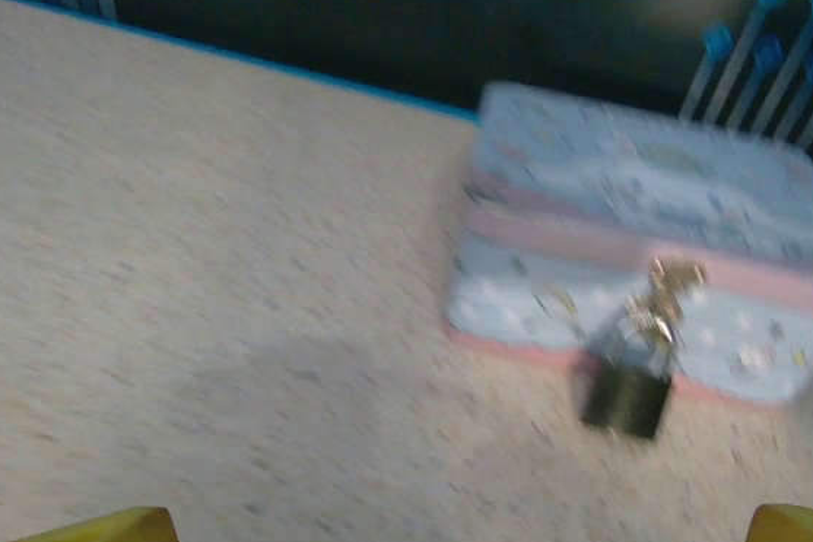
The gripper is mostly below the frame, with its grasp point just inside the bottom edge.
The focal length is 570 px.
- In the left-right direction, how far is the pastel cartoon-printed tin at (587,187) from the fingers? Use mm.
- 54mm to the right
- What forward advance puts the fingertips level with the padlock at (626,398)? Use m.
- 0.125m
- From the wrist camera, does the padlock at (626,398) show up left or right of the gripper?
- right
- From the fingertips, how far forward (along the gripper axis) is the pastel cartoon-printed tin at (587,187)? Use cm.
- 16.8cm
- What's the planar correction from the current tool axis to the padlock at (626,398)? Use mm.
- 69mm to the right, then 56mm down
